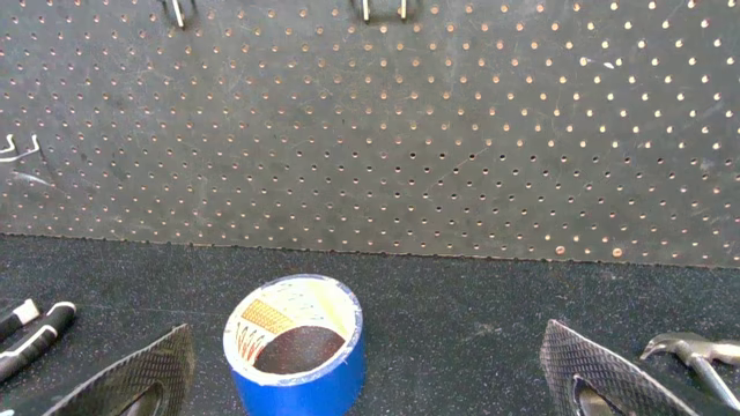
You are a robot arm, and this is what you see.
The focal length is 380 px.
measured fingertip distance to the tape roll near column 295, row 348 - 205 mm
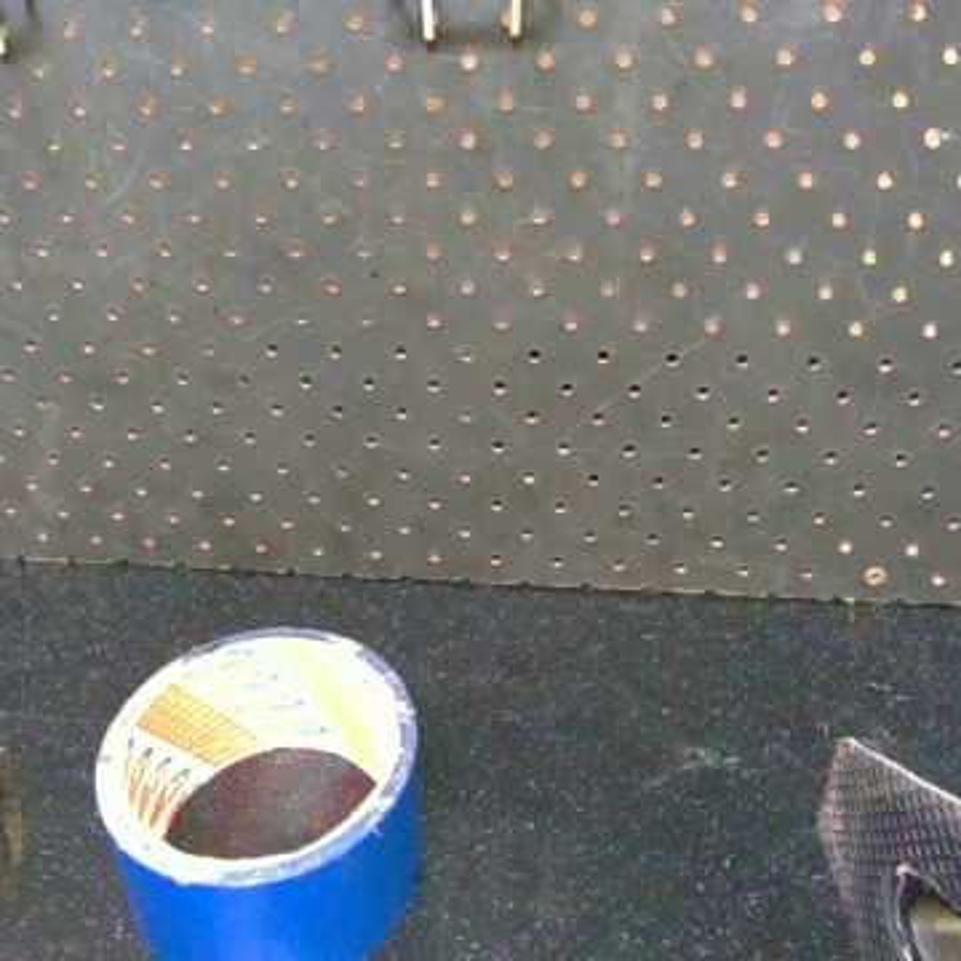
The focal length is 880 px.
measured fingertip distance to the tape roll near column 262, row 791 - 205 mm
